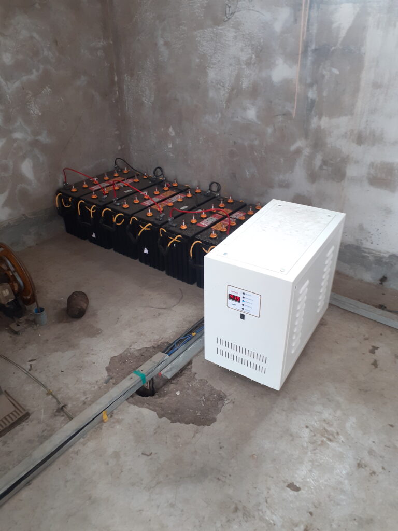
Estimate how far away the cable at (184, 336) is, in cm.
164.4
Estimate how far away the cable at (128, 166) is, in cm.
255.5
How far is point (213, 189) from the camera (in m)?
2.198
